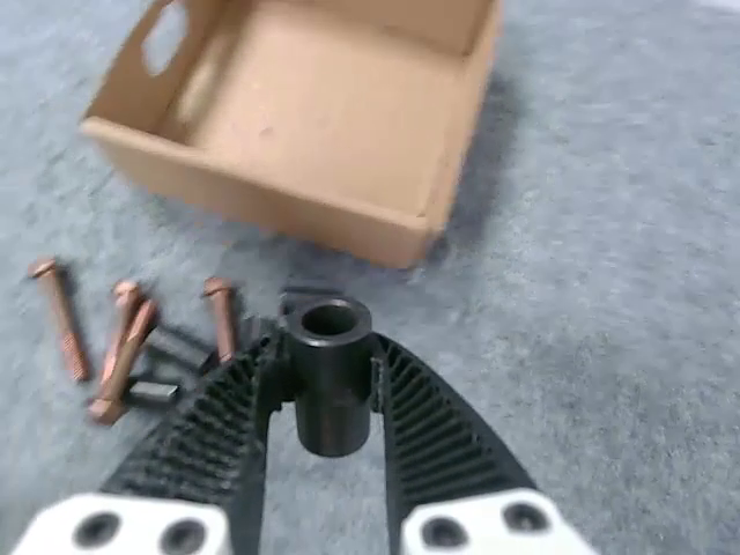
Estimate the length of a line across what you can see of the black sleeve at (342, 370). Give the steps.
Real size ~ 1.9 cm
Edge pixels: (294, 373), (371, 369)
Size in pixels = sqrt((371 - 294)**2 + (373 - 369)**2) = 77 px
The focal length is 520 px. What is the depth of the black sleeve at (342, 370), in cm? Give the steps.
Distance from the camera = focal length * real size / size in pixels = 520 * 1.9 / 77 = 12.8 cm
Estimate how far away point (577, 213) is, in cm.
33.6
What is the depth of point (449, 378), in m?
0.302
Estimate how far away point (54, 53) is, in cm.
35.7
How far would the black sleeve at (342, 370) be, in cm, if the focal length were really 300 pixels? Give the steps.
Distance from the camera = focal length * real size / size in pixels = 300 * 1.9 / 77 = 7.4 cm
